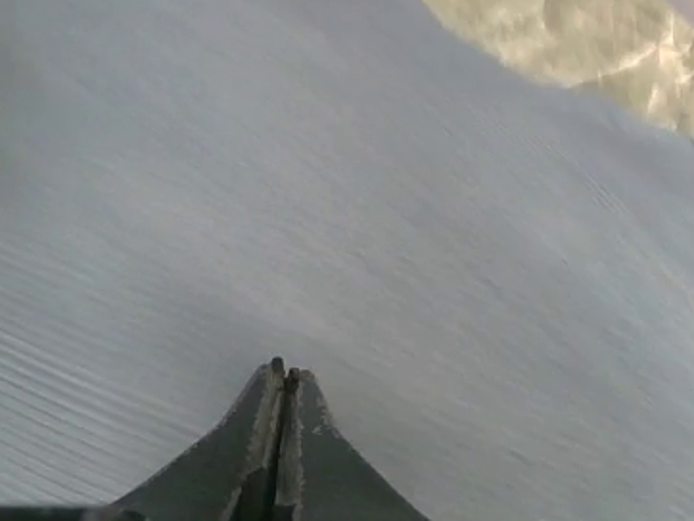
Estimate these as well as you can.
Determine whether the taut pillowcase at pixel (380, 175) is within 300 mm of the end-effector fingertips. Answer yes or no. yes
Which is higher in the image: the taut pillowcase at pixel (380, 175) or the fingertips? the taut pillowcase at pixel (380, 175)
